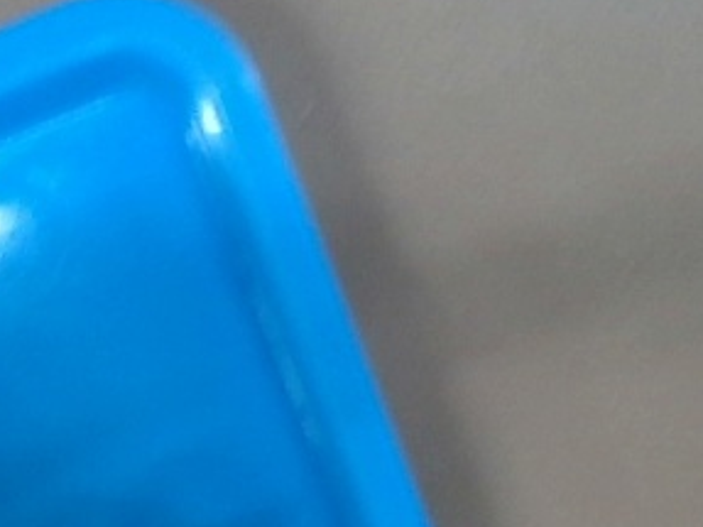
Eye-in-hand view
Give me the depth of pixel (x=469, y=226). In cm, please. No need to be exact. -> 27
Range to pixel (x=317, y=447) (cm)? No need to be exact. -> 28
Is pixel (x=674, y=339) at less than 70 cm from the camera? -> yes
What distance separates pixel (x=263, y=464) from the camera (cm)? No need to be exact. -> 28
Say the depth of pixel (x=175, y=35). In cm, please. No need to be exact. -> 23
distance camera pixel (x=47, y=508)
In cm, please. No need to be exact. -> 28
